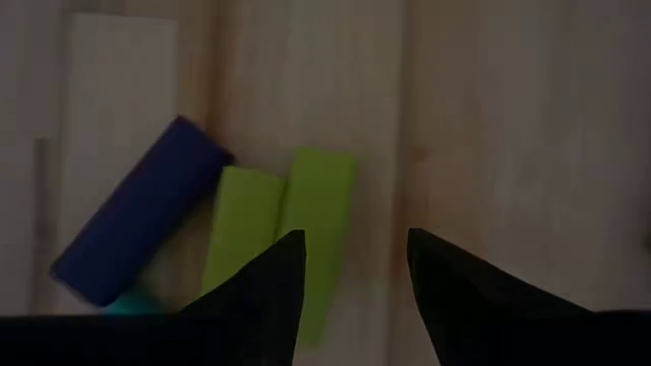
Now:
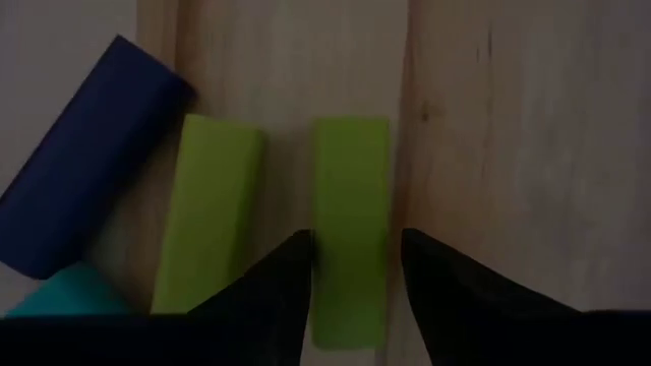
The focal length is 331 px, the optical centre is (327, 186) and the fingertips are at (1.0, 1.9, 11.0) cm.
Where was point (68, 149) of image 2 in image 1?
[130, 205]
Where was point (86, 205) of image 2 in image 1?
[141, 247]
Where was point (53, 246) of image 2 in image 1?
[113, 279]
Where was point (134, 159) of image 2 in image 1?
[181, 208]
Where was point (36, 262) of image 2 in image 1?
[100, 292]
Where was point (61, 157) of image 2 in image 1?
[124, 211]
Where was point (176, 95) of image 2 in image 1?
[219, 162]
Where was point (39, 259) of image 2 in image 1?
[102, 290]
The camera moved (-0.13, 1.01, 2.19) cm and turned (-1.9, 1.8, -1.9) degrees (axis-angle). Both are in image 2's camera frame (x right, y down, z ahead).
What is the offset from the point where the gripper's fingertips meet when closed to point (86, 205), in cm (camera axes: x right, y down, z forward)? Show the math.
In image 1: (141, 247)
Lens distortion: small
Without the rotation = (141, 247) rotated by (1.9, -1.8, 1.9) degrees = (126, 230)
Disparity in x = 126 − 86 = 40 px
Pixels from centre = 126 − 327 = -201 px
Depth = (focal length × move right − pixels from centre × move ahead) ÷ disparity = (331 × (-0.13) − (-201) × 2.19) ÷ 40 = (-43.03 − (-440.19)) ÷ 40 = 397.16 ÷ 40 = 9.9 cm
Right of the camera = (x − centre x) × depth ÷ focal length = (86 − 327) × 9.9 ÷ 331 = -7.2 cm
Down from the camera = (y − centre y) × depth ÷ focal length = (205 − 186) × 9.9 ÷ 331 = 0.6 cm
Offset = (right, down, depth) − fingertips = (-7.2, 0.6, 9.9) − (1.0, 1.9, 11.0) = (-8.2, -1.3, -1.1) cm
Between the fingers? no
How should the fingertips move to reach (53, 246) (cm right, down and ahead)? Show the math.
In image 1: (113, 279)
Lens distortion: small
Without the rotation = (113, 279) rotated by (1.9, -1.8, 1.9) degrees = (97, 262)
Disparity in x = 97 − 53 = 44 px
Pixels from centre = 97 − 327 = -230 px
Depth = (focal length × move right − pixels from centre × move ahead) ÷ disparity = (331 × (-0.13) − (-230) × 2.19) ÷ 44 = (-43.03 − (-503.7)) ÷ 44 = 460.67 ÷ 44 = 10.5 cm
Right of the camera = (x − centre x) × depth ÷ focal length = (53 − 327) × 10.5 ÷ 331 = -8.7 cm
Down from the camera = (y − centre y) × depth ÷ focal length = (246 − 186) × 10.5 ÷ 331 = 1.9 cm
Offset = (right, down, depth) − fingertips = (-8.7, 1.9, 10.5) − (1.0, 1.9, 11.0) = (-9.7, 0.0, -0.5) cm
Between the fingers? no
